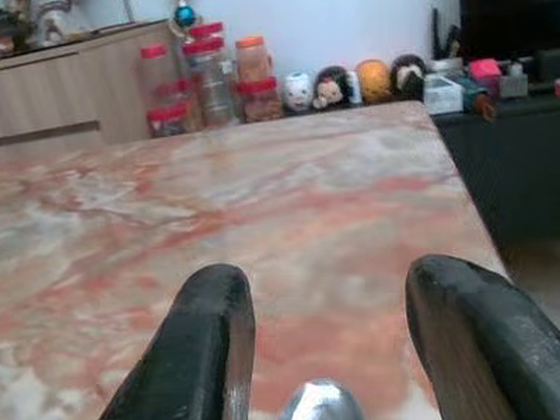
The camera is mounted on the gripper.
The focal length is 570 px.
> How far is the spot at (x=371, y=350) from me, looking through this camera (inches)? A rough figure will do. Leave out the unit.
13
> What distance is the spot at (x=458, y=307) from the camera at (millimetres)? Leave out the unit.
79
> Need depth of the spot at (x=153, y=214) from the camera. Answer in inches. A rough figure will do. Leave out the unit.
24
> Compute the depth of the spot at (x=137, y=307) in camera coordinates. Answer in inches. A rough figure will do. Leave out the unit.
17
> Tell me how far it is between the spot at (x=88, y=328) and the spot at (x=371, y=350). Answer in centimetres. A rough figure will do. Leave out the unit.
21
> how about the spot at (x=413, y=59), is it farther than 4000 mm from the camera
nope
